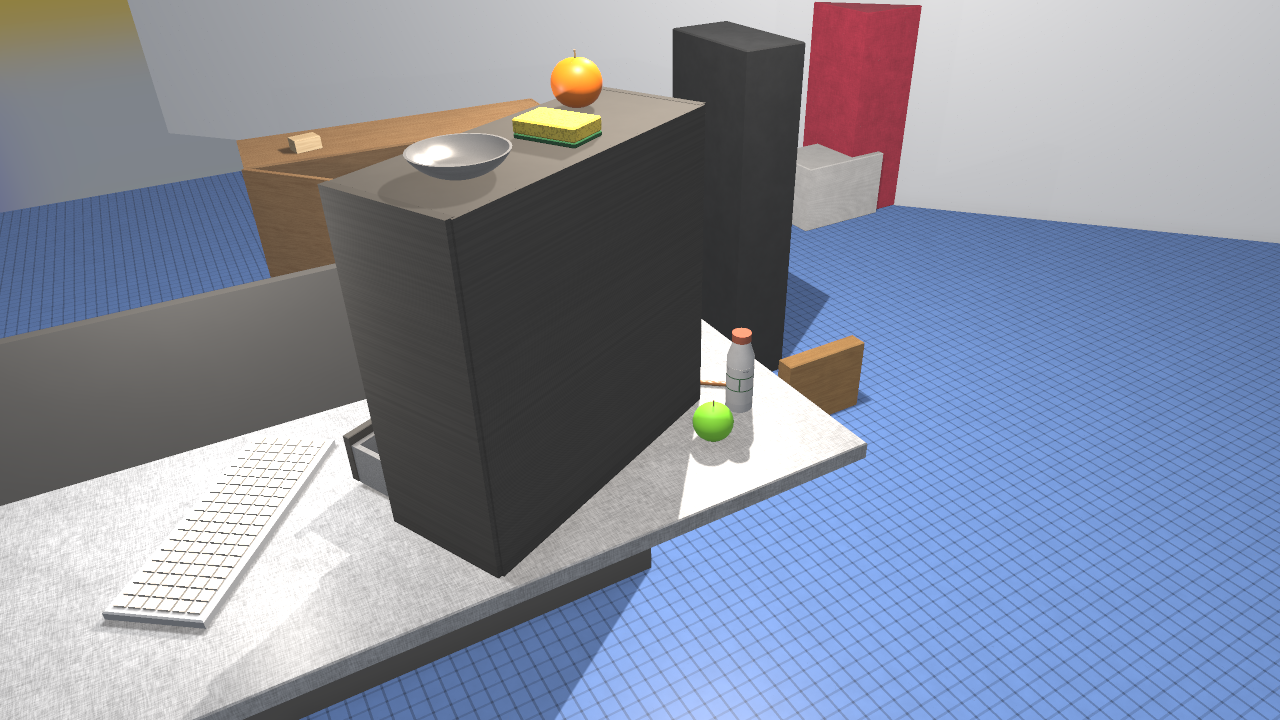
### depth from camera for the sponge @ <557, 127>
1.00m.

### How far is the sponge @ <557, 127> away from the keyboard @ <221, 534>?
0.69m.

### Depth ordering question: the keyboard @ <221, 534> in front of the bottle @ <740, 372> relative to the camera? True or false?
True.

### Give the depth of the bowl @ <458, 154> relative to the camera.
0.97m.

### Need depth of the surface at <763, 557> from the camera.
2.28m.

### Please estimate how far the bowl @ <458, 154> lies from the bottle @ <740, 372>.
0.56m.

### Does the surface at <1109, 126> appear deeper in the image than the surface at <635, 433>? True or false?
True.

